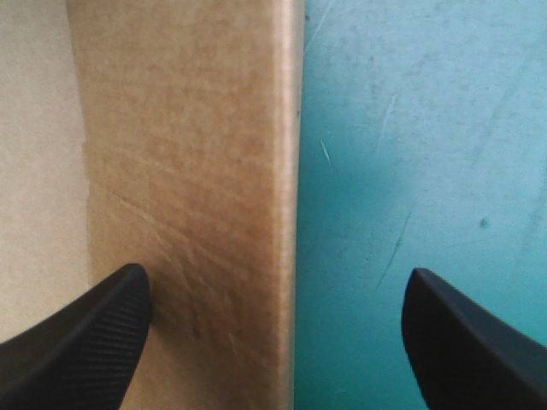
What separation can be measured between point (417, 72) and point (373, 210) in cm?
6.1

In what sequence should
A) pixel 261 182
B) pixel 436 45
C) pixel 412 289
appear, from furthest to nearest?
pixel 436 45
pixel 412 289
pixel 261 182

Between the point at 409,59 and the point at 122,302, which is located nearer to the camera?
the point at 122,302

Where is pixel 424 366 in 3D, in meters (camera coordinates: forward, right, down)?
(0.107, 0.038, 0.046)

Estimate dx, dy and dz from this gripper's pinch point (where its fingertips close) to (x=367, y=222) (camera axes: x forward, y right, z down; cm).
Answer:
(6.8, 4.1, -1.5)

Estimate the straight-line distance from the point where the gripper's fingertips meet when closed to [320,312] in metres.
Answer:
0.088

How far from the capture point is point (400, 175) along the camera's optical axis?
0.605ft

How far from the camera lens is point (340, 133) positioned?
0.183 metres

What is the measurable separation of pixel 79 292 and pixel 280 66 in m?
0.179

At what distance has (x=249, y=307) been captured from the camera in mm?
96

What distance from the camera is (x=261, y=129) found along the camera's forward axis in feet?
0.276

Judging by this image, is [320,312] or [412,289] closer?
[412,289]

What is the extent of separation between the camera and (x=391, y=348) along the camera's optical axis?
204 millimetres

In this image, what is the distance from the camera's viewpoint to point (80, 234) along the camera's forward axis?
0.661 ft

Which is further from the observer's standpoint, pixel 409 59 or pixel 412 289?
pixel 409 59

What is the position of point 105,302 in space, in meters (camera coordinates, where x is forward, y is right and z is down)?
(0.095, -0.037, 0.026)

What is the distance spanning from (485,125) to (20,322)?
23.8 centimetres

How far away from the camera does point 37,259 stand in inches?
8.12

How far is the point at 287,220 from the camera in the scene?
8.5cm

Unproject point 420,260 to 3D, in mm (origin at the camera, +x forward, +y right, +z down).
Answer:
(192, 67, 34)

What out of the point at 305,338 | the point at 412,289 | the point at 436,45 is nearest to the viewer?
the point at 412,289

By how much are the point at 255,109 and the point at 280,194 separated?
1.8 centimetres

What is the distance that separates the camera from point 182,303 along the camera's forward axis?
123mm

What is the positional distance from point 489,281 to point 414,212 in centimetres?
4.7

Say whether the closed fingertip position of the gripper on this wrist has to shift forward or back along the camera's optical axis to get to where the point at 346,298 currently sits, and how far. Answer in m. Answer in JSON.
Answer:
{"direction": "forward", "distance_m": 0.077}

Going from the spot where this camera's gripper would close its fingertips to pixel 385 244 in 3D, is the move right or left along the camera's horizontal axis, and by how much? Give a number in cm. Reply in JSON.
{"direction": "right", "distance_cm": 5.0}

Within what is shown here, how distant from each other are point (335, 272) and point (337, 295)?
0.012 metres
